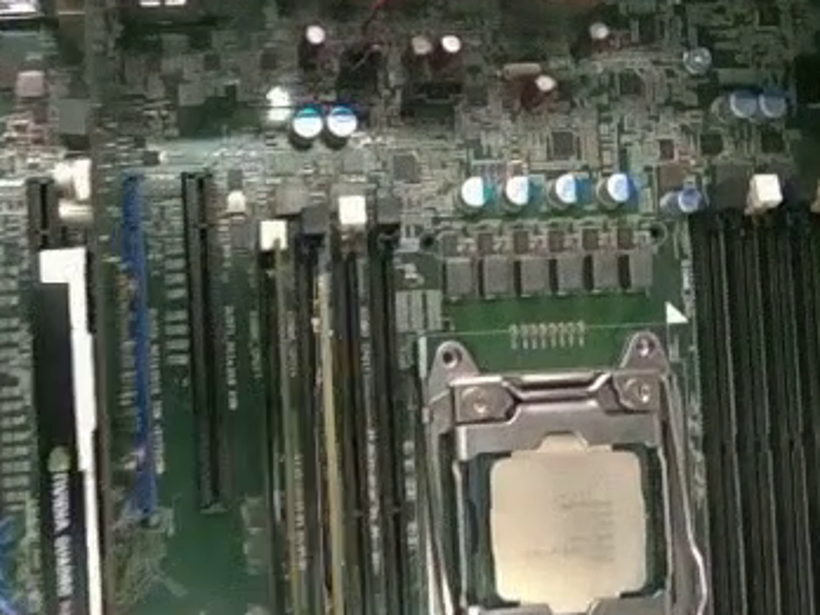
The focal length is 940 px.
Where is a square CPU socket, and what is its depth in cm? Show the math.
Location: (564, 517)
Opposite edges: (569, 439), (569, 613)
Apparent span = 613 - 439 = 174 px
Real span ≈ 4.8 cm
Distance from the camera = focal length * real span / apparent span = 940 * 4.8 / 174 = 25.9 cm
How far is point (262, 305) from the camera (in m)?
0.255
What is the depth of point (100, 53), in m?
0.193
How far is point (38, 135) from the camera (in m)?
0.253
